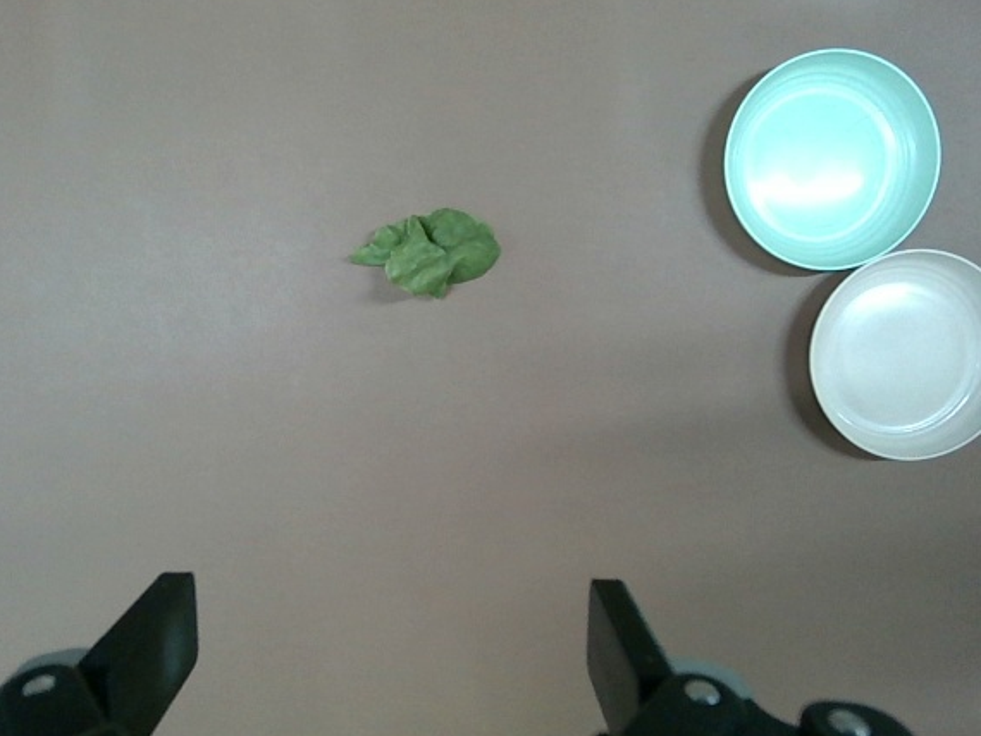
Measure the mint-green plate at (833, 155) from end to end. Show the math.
Actual size ≈ 19.7 cm
Opposite edges: (832, 50), (832, 269)
Apparent size = 269 - 50 = 219 px
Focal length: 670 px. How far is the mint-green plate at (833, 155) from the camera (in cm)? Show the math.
Distance from the camera = focal length · actual size / apparent size = 670 · 19.7 / 219 = 60.3 cm
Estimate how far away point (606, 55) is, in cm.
61.8
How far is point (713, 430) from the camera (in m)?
0.647
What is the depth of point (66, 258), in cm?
63.1
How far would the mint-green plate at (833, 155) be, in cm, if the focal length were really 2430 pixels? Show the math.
Distance from the camera = focal length · actual size / apparent size = 2430 · 19.7 / 219 = 218.6 cm
